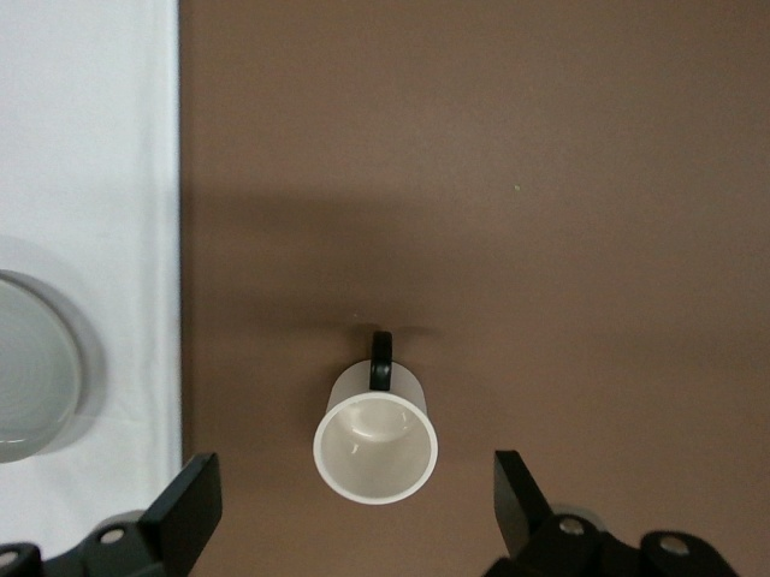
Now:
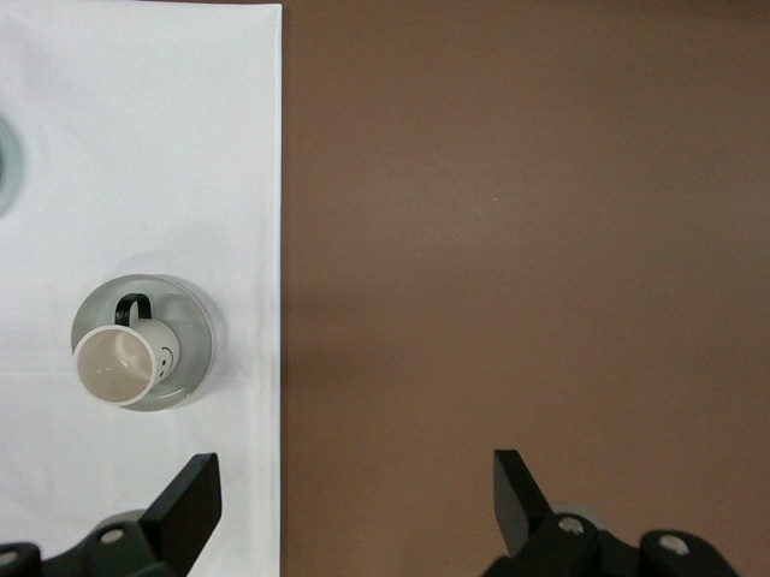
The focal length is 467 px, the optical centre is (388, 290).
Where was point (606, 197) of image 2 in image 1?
[690, 198]
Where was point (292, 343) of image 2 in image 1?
[197, 380]
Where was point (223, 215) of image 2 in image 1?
[89, 188]
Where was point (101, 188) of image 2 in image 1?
out of view
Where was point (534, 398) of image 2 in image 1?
[540, 478]
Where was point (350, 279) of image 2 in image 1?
[282, 296]
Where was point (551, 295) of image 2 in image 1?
[582, 339]
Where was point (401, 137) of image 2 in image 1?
[369, 78]
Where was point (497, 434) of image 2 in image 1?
[482, 520]
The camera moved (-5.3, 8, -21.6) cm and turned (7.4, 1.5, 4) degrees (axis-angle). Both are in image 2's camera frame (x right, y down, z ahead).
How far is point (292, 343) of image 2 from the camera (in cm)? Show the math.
Same point in image 1: (197, 380)
Lens distortion: small
Without the rotation = (197, 380) rotated by (-7.4, -1.5, -4) degrees = (185, 460)
Disparity in y = 460 - 343 = 117 px
Pixels from centre = 460 - 290 = 170 px
Depth = (focal length * move down - pixels from centre * move ahead) / disparity = (467 * 8 - 170 * (-21.6)) / 117 = (3736 - (-3672)) / 117 = 7408 / 117 = 63.3 cm
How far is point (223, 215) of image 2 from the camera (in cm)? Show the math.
Same point in image 1: (89, 188)
Lens distortion: small
Without the rotation = (89, 188) rotated by (-7.4, -1.5, -4) degrees = (72, 270)
Disparity in x = 72 - 223 = -151 px
Pixels from centre = 72 - 388 = -316 px
Depth = (focal length * move right - pixels from centre * move ahead) / disparity = (467 * (-5.3) - (-316) * (-21.6)) / (-151) = (-2475.1 - 6825.6) / (-151) = -9300.7 / (-151) = 61.6 cm
